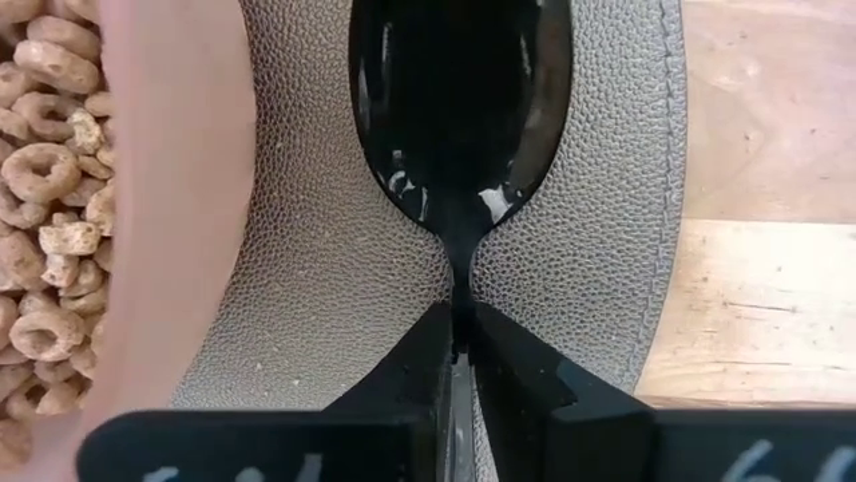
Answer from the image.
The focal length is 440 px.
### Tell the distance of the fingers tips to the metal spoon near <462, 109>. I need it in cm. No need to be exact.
5

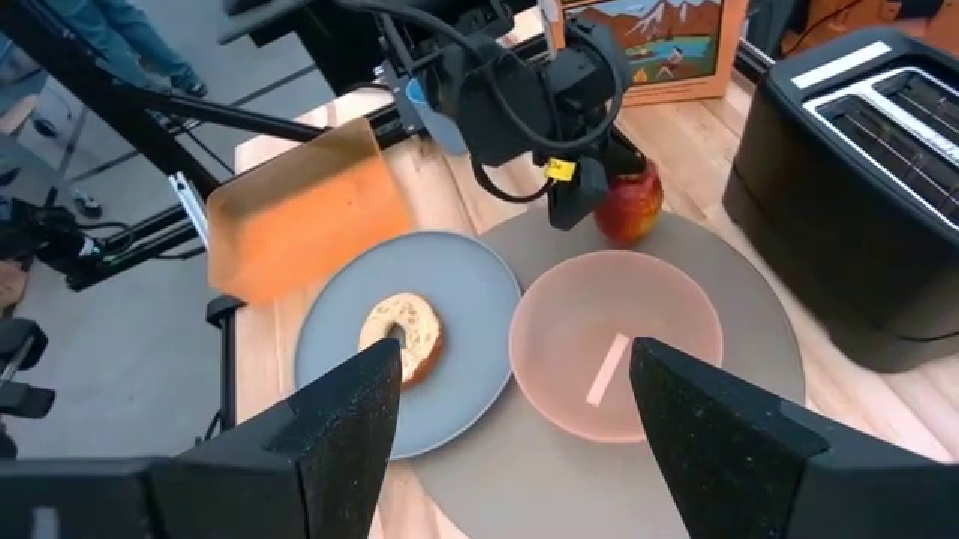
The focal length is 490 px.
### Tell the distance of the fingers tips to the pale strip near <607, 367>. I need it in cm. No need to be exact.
37

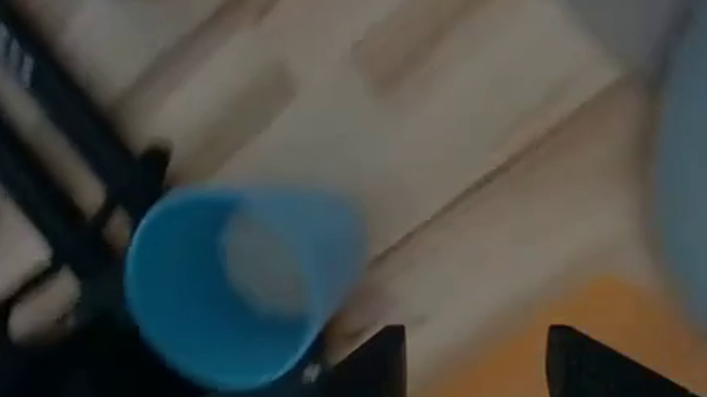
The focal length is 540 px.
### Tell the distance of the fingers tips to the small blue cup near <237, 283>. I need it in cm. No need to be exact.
23

